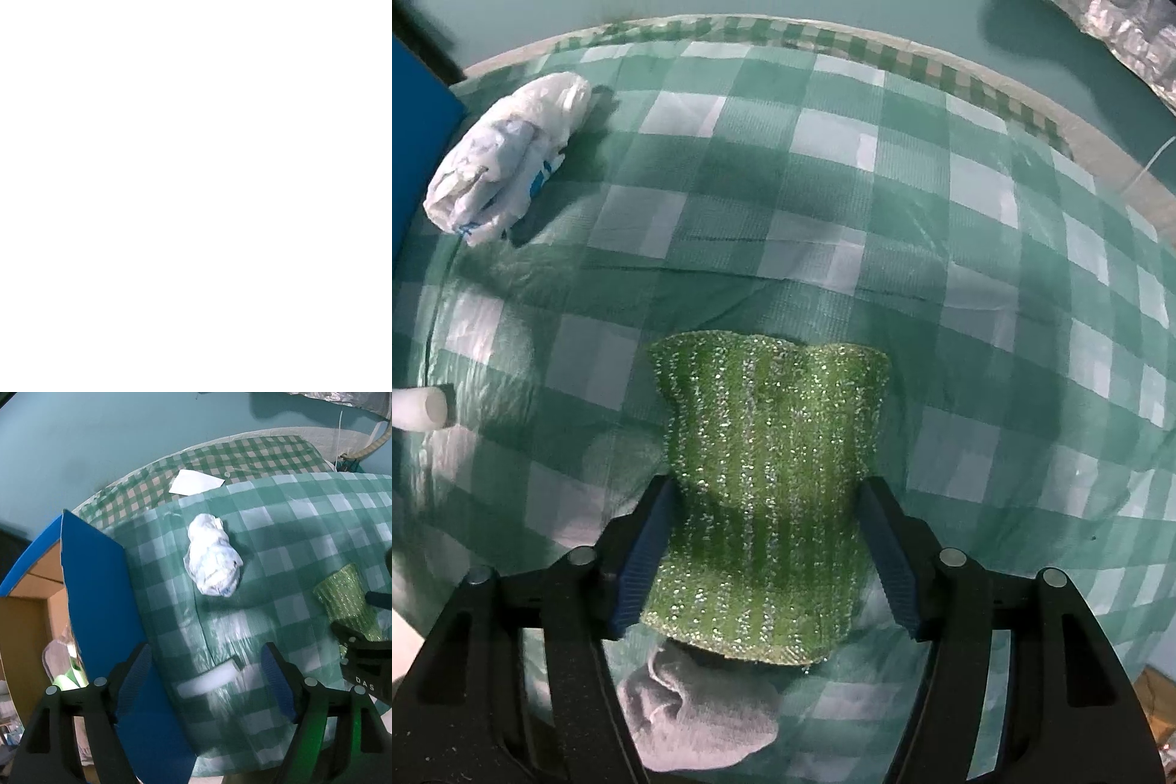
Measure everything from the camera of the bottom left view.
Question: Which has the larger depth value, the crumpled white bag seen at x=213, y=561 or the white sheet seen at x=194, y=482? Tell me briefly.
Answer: Farther: the white sheet

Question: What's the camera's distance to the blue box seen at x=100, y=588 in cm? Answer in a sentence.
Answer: It's 15.4 centimetres away.

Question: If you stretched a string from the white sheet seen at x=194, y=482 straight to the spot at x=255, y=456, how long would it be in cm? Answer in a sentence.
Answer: It comes to 28.5 centimetres.

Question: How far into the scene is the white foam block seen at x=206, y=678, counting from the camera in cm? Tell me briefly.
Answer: Around 17.4 centimetres.

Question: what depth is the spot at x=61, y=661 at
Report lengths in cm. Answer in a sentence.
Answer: The camera is 19.9 centimetres from the spot at x=61, y=661.

